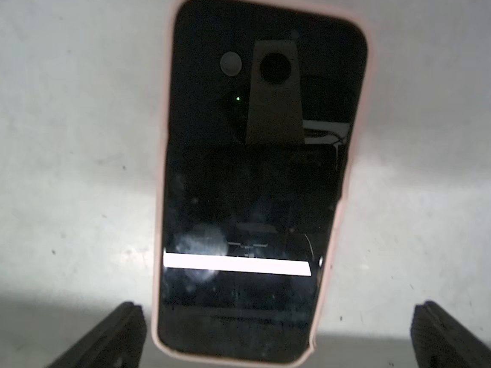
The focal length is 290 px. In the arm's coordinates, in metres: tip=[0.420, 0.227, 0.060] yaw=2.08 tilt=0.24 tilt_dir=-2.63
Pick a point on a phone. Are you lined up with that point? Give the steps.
Phone: pixel (257, 177)
Going straight down, the gripper lands at: (290, 257)
Offset right in the image ≈ -0.013 m
Offset up in the image ≈ 0.034 m
Image right, in the arm's axes = (cos(yaw), sin(yaw)) = (cos(2.08), sin(2.08)) = (-0.487, 0.873)
Image up, in the arm's axes = (-sin(yaw), cos(yaw)) = (-0.873, -0.487)
Move = offset right · image right + offset up · image up = -0.013 · (-0.487, 0.873) + 0.034 · (-0.873, -0.487) = (-0.023, -0.028) m
New position = tip + move = (0.420, 0.227) + (-0.023, -0.028) = (0.397, 0.199) m
Distance to move = √((-0.023)² + (-0.028)²) = 0.036 m
Lined up (within 0.02 m)? 0.036 ≥ 0.02, so no
